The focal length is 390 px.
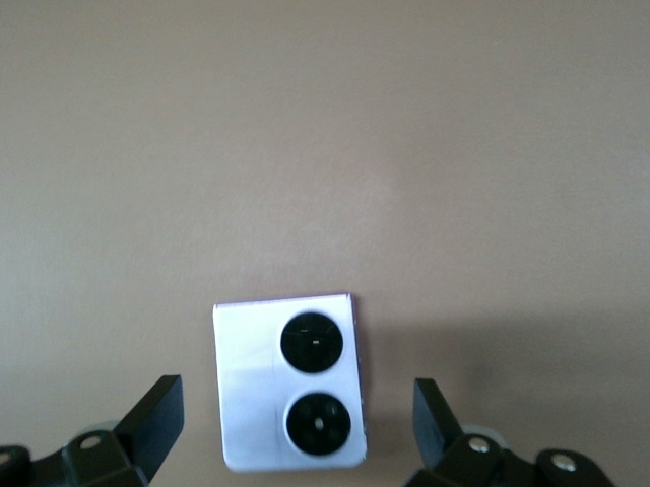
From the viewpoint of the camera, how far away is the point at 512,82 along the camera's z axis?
0.216m

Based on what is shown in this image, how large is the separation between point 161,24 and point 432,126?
0.181m

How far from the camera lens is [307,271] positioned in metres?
0.219

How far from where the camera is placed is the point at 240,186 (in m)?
0.229

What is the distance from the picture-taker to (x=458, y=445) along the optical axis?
10.5 centimetres

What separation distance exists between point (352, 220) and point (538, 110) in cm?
11.8

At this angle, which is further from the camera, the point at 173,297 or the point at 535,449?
the point at 173,297

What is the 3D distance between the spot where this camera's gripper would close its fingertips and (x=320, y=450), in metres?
0.051

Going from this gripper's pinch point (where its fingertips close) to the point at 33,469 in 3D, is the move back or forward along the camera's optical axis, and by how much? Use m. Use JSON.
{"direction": "back", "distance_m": 0.062}

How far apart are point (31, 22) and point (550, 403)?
0.388m

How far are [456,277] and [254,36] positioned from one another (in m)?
0.186

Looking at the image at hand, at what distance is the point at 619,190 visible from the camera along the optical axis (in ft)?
0.669

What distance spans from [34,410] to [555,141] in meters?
0.335

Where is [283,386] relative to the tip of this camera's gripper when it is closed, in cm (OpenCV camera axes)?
(-1.1, 1.2, 3.5)

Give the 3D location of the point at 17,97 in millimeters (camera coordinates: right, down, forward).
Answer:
(-201, -96, 253)

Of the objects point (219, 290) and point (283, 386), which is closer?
point (283, 386)

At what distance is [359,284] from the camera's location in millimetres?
215

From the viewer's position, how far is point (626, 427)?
7.57 inches

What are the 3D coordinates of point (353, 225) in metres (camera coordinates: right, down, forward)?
(0.015, -0.011, 0.219)

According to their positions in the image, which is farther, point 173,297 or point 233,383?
point 173,297

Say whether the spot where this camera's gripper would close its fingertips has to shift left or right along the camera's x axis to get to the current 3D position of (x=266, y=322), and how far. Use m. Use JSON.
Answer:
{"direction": "left", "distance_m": 0.021}

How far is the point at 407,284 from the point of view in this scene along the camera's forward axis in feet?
0.696

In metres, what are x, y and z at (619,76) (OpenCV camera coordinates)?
(0.157, -0.091, 0.210)

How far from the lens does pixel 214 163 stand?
23.2 cm

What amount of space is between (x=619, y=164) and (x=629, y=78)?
4.8cm
